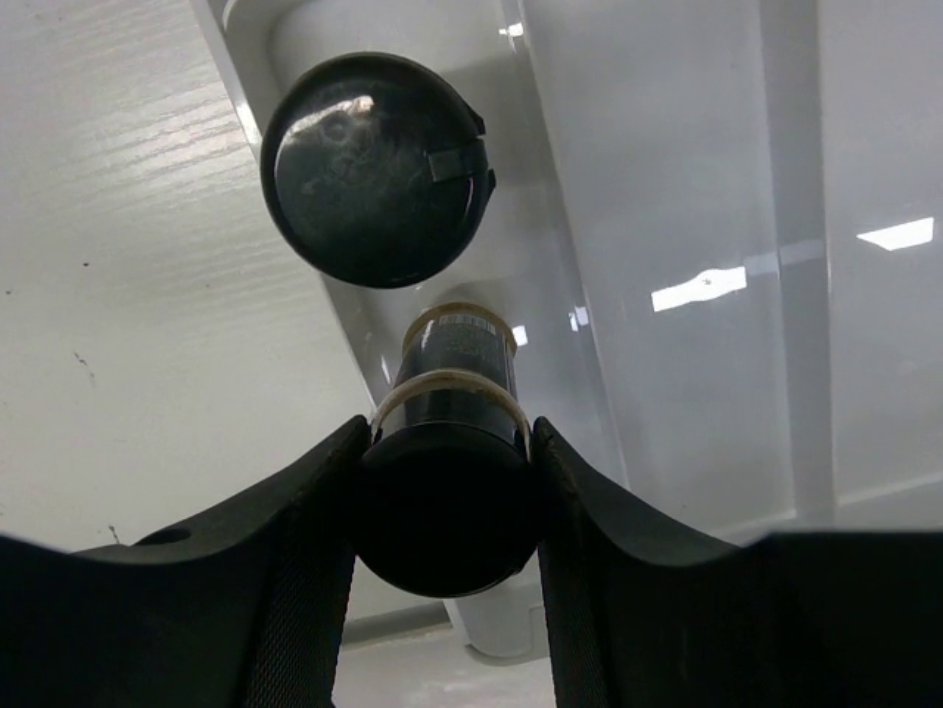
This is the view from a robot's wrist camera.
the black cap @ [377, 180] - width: 1.5 in.
